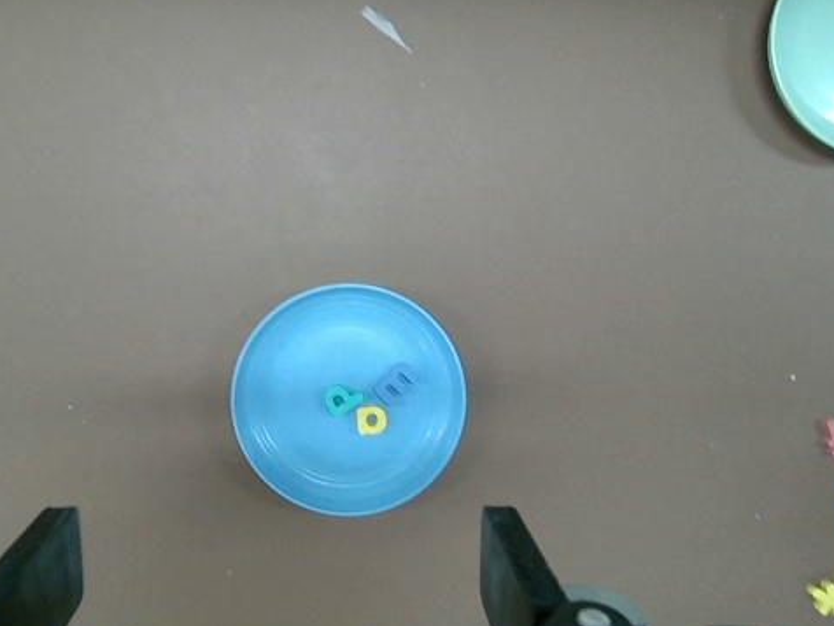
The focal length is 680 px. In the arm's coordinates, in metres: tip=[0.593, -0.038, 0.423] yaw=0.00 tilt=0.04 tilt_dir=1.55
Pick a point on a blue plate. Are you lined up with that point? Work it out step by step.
Blue plate: pixel (342, 335)
Going straight down, the gripper lands at: (314, 314)
Gap right in the picture ≈ 0.024 m
Gap up in the picture ≈ -0.019 m
Picture right, in the arm's axes = (cos(yaw), sin(yaw)) = (cos(0.00), sin(0.00)) = (1.000, 0.000)
Picture up, in the arm's axes = (-sin(yaw), cos(yaw)) = (0.000, 1.000)
Move = gap right * picture right + gap up * picture up = 0.024 * (1.000, 0.000) + (-0.019) * (0.000, 1.000) = (0.024, -0.019) m
Target = tip + move = (0.593, -0.038) + (0.024, -0.019) = (0.617, -0.057) m
Distance to move = sqrt(0.024^2 + (-0.019)^2) = 0.031 m
Lined up (within 0.02 m)? 0.031 >= 0.02, so no
